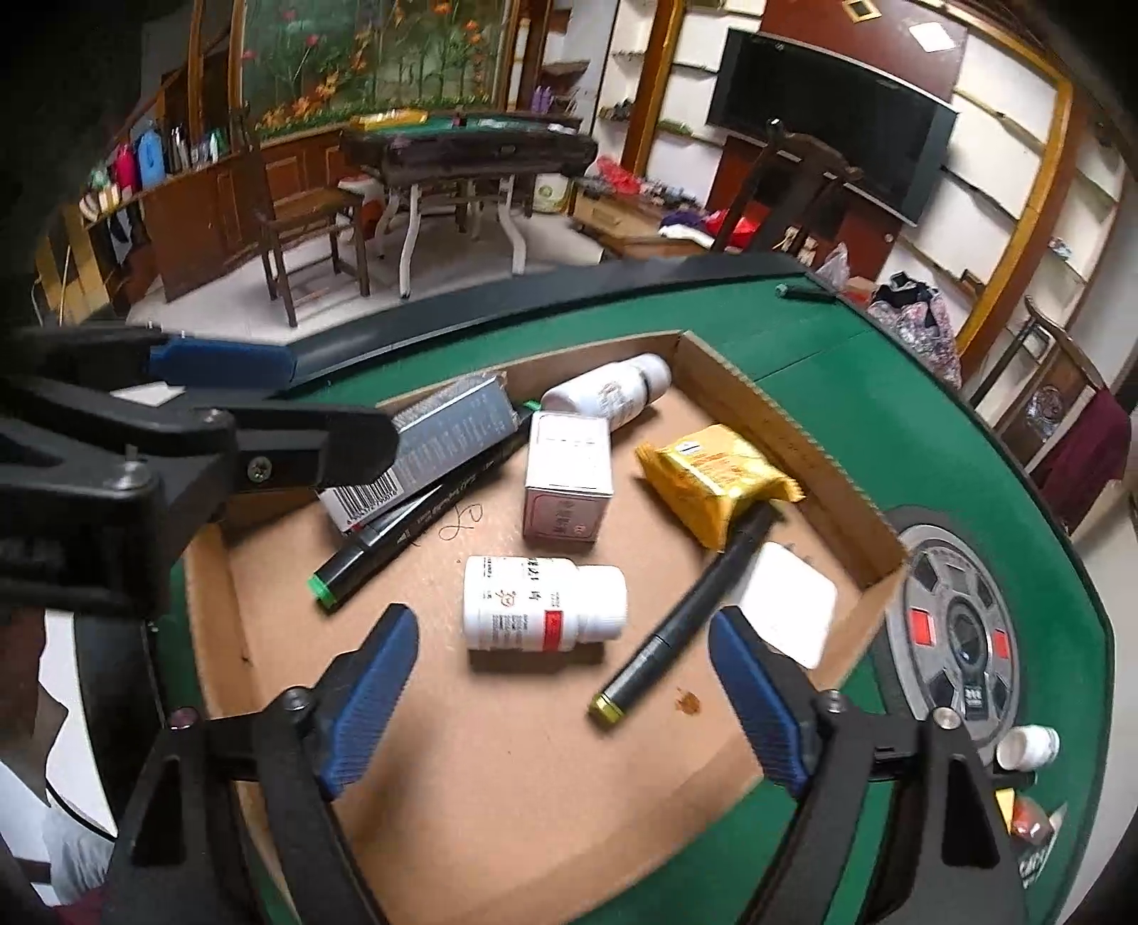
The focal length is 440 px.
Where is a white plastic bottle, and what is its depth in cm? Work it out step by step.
Pixel: (531, 605)
Endpoints: (463, 602), (626, 606)
Size in pixels = √((626 − 463)² + (606 − 602)²) = 163 px
True size ≈ 5.7 cm
Depth = focal length × true size / size in pixels = 440 × 5.7 / 163 = 15.4 cm
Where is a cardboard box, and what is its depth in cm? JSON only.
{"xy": [491, 807], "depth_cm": 12.4}
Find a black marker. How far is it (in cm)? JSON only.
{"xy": [693, 611], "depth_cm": 16.9}
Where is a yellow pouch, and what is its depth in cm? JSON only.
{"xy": [709, 477], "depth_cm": 19.4}
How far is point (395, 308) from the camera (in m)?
0.296
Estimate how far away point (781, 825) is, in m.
0.129
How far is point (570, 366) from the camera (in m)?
0.239
